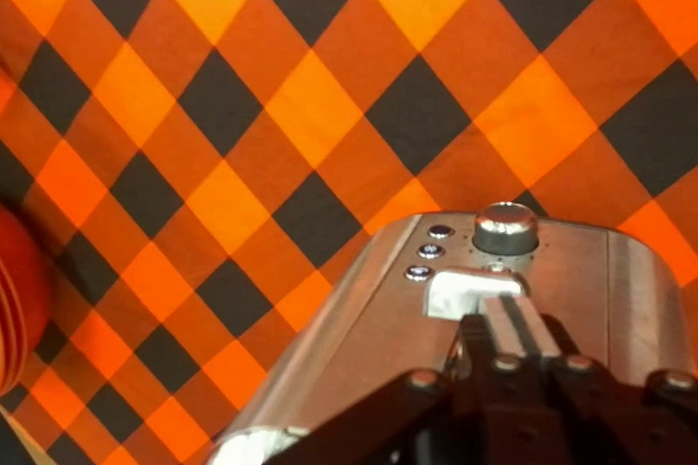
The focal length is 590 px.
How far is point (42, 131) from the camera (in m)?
0.361
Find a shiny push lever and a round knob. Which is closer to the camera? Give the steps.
Shiny push lever: at (465, 293), depth ≈ 19.1 cm
Round knob: at (506, 229), depth ≈ 22.7 cm
Comparison: 19.1 < 22.7
Closer: shiny push lever
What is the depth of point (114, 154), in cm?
35.0
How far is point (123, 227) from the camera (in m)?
0.369
